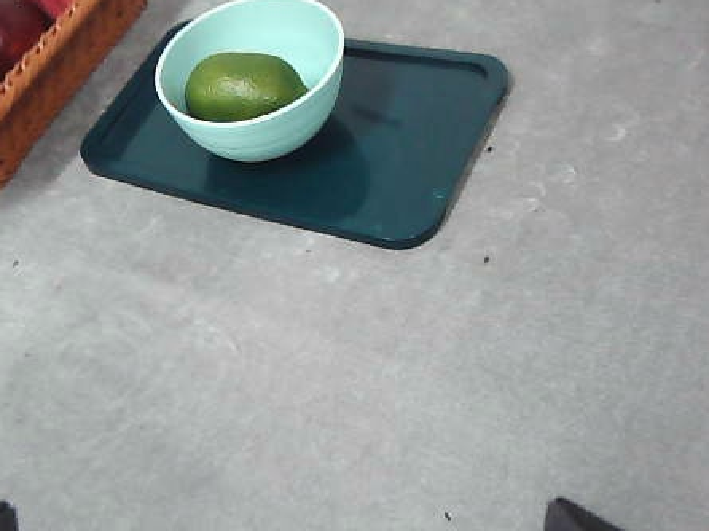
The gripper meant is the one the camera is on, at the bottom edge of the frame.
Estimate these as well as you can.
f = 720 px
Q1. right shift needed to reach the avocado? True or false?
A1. false

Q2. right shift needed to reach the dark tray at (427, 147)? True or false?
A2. true

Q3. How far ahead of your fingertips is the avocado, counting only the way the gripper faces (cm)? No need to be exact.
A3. 37 cm

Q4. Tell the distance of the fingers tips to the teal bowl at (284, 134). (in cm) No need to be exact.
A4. 35 cm

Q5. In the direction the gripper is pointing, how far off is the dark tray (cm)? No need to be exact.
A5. 36 cm

